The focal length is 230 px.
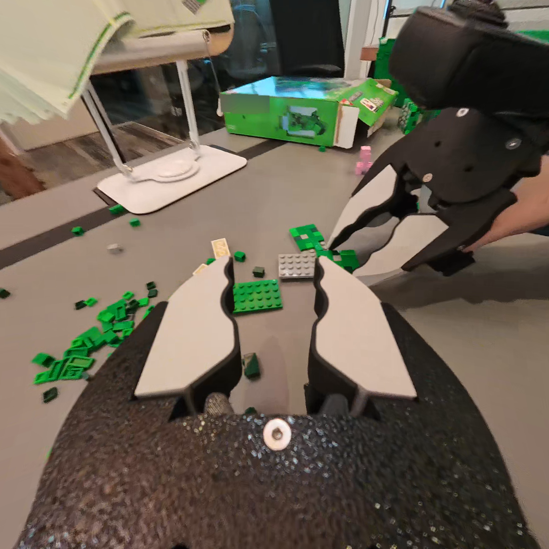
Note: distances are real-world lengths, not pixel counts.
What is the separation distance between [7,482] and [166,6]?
48.2 centimetres

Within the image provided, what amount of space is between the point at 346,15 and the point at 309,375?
484.5 cm

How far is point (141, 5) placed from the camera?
0.269 m

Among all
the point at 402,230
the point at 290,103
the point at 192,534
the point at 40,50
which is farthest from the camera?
the point at 290,103

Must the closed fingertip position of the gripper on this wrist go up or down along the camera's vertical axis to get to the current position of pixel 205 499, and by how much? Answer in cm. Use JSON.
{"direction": "down", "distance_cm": 4.9}

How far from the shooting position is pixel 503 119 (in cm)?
13.4

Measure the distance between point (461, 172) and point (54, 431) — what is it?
1.052 ft

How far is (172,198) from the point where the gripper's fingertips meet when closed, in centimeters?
27.9

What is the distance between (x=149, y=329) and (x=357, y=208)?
0.642 ft

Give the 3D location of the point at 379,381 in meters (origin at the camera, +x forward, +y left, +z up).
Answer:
(0.064, -0.029, -0.030)

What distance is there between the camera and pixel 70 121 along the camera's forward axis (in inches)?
106.82

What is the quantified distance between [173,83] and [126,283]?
10.720ft

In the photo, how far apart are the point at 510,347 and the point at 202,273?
0.764 ft

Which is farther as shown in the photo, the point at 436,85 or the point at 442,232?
the point at 442,232

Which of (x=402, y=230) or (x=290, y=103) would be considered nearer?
(x=402, y=230)

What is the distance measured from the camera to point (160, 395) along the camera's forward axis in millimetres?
61

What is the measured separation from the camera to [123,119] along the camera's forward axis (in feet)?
10.153

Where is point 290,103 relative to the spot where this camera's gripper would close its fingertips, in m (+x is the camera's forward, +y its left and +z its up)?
(0.294, -0.031, 0.316)

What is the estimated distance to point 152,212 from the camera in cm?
33.5

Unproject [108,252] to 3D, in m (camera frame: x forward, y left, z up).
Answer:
(0.280, 0.202, 0.027)

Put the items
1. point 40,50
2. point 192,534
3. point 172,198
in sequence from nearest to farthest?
point 192,534 → point 40,50 → point 172,198

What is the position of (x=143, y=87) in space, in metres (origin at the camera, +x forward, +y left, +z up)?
(3.025, 1.725, 2.450)

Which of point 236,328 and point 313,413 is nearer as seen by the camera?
point 236,328

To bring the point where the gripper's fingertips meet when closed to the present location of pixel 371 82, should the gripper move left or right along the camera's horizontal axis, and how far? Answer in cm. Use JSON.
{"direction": "right", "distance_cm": 21.5}

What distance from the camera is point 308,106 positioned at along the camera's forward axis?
0.426m

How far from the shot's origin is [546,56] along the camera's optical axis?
0.092 metres

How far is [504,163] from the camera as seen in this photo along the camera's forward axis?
133 mm
